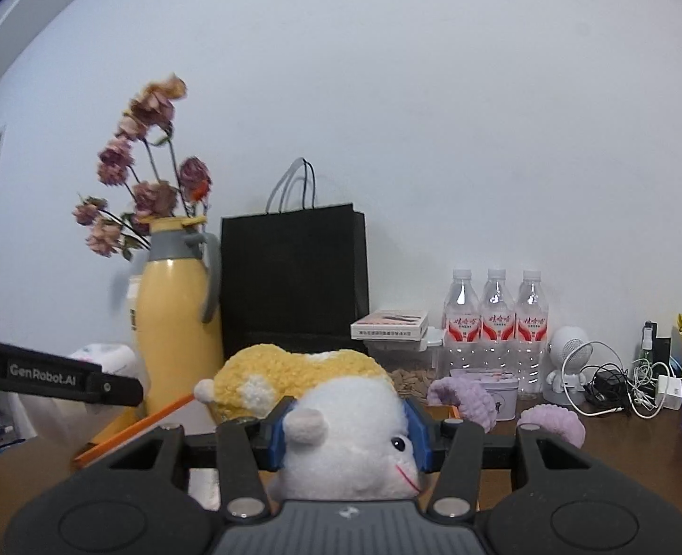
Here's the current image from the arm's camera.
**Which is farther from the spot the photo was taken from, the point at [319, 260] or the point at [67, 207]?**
The point at [67, 207]

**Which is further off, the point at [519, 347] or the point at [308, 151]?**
The point at [308, 151]

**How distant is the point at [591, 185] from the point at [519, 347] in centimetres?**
34.4 cm

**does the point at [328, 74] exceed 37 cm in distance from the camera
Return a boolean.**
True

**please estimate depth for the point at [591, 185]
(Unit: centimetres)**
52.2 cm

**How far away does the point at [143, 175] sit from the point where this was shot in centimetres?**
75.1 cm

